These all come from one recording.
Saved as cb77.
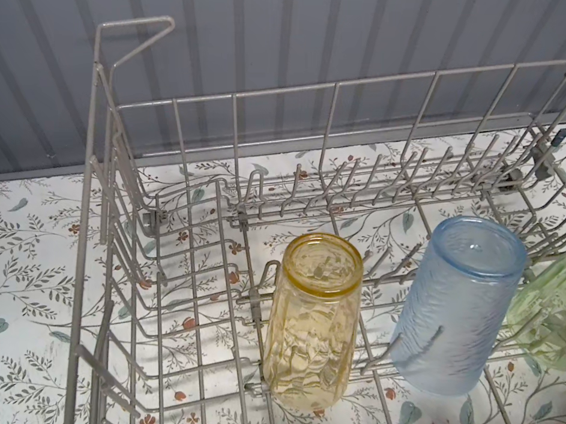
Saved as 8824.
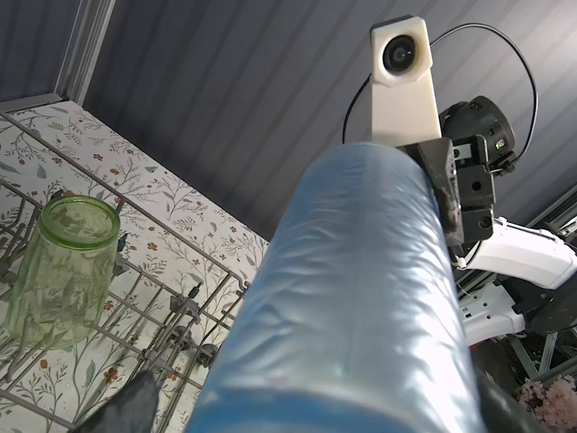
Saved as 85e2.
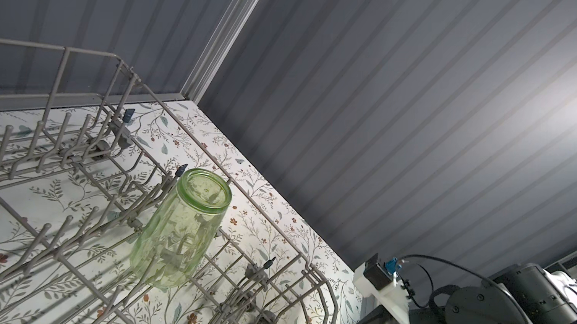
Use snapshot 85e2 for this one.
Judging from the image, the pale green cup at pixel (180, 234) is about 15.6 centimeters long.
